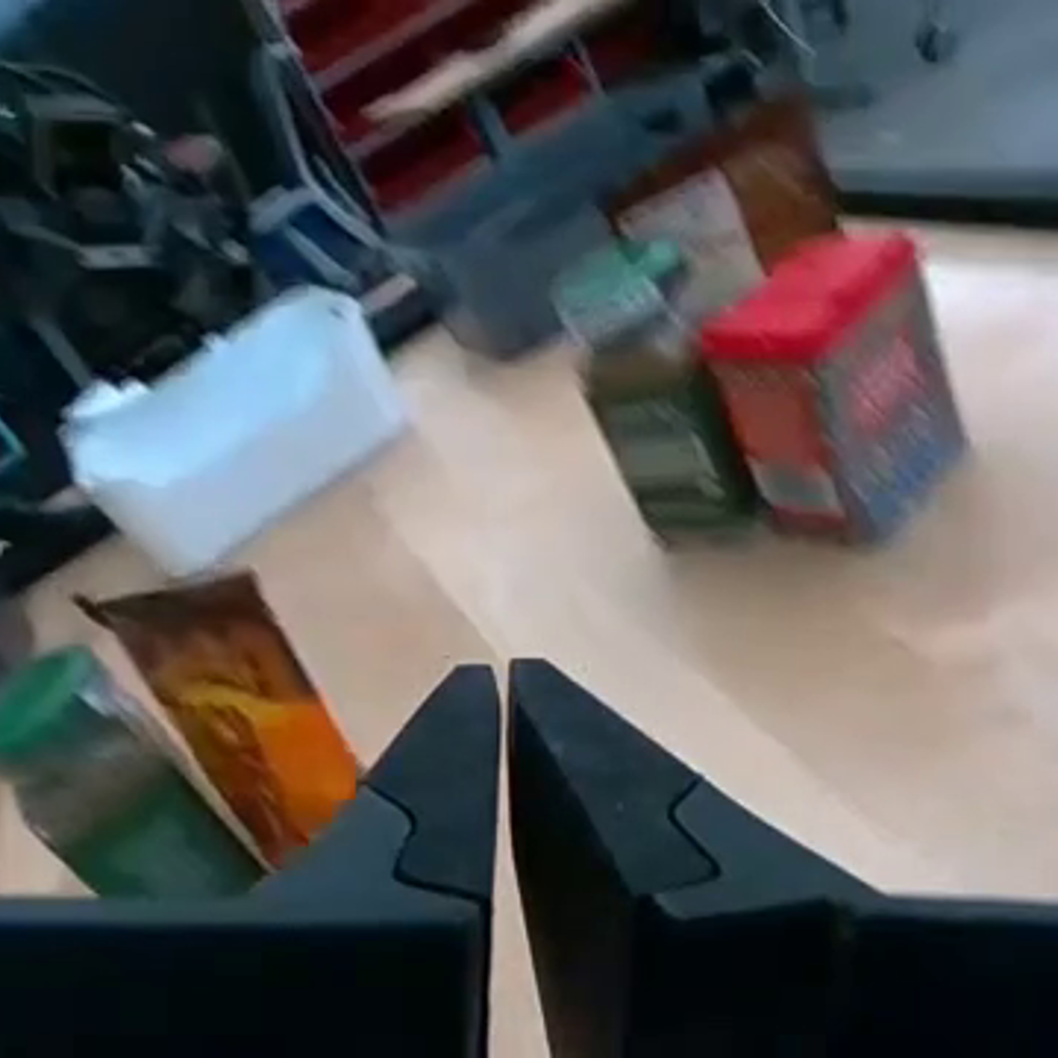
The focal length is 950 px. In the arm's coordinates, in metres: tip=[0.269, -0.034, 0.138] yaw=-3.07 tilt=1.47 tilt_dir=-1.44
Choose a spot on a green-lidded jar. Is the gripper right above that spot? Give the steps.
Green-lidded jar: at (119, 812)
Spot straight below the gripper: below the picture
Offset right in the picture ≈ -0.147 m
Offset up in the picture ≈ 0.119 m
Picture right, in the arm's axes = (cos(yaw), sin(yaw)) = (cos(-3.07), sin(-3.07)) = (-0.997, -0.072)
Picture up, in the arm's axes = (-sin(yaw), cos(yaw)) = (0.072, -0.997)
Move = offset right · picture right + offset up · picture up = -0.147 · (-0.997, -0.072) + 0.119 · (0.072, -0.997) = (0.155, -0.108) m
Target = tip + move = (0.269, -0.034) + (0.155, -0.108) = (0.424, -0.142) m
Distance to move = √(0.155² + (-0.108)²) = 0.189 m
Lined up (within 0.02 m)? 0.189 ≥ 0.02, so no
